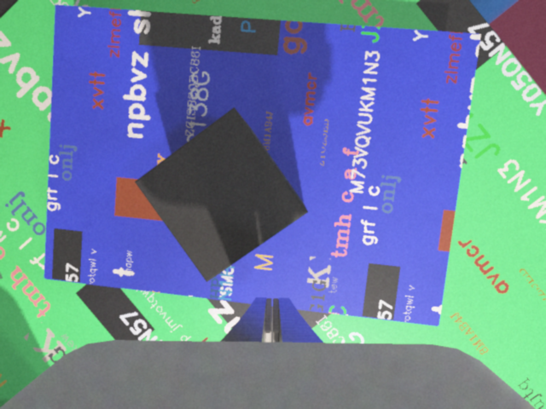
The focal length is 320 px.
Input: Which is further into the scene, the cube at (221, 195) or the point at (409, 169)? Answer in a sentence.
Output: Between the cube at (221, 195) and the point at (409, 169), the greater distance from the camera belongs to the point at (409, 169).
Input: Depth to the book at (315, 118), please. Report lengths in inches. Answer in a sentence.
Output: The distance between the lens and the book at (315, 118) is 6.9 inches.
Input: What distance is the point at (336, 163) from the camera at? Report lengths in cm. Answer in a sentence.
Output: Relative to the camera, the point at (336, 163) sits at a depth of 17.7 centimeters.
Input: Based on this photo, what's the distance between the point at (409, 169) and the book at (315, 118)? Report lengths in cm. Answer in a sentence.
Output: Measured in 3D, the distance from the point at (409, 169) to the book at (315, 118) is 6.0 centimeters.
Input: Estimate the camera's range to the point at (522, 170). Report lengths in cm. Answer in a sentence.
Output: The point at (522, 170) lies at roughly 20.2 centimeters from the camera.
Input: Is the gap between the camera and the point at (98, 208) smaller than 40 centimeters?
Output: Yep.
